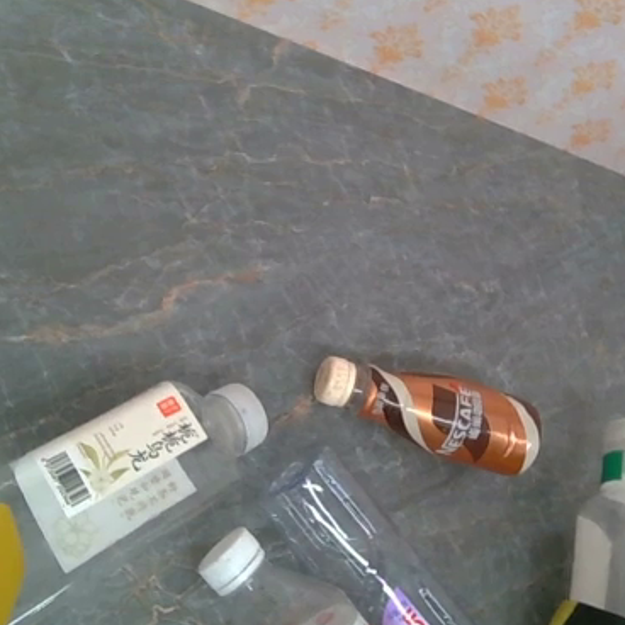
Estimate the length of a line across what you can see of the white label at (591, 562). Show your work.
Physical span ≈ 5.6 cm
Edge pixels: (587, 604), (595, 523)
Span in the image = √((595 - 587)² + (604 - 523)²) = 81 px
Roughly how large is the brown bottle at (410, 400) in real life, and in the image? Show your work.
Physical span ≈ 16.5 cm
Edge pixels: (321, 366), (537, 449)
Span in the image = √((537 - 321)² + (449 - 366)²) = 231 px
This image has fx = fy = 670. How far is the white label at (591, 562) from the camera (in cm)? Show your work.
Depth = focal length × physical span / span in the image = 670 × 5.6 / 81 = 46.3 cm
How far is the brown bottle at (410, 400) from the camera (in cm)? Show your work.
Depth = focal length × physical span / span in the image = 670 × 16.5 / 231 = 47.9 cm
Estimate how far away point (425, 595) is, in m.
0.384
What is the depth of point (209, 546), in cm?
38.1
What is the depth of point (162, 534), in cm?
36.9
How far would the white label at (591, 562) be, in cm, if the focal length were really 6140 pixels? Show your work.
Depth = focal length × physical span / span in the image = 6140 × 5.6 / 81 = 424.5 cm
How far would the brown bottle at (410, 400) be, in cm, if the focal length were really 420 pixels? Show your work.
Depth = focal length × physical span / span in the image = 420 × 16.5 / 231 = 30.0 cm
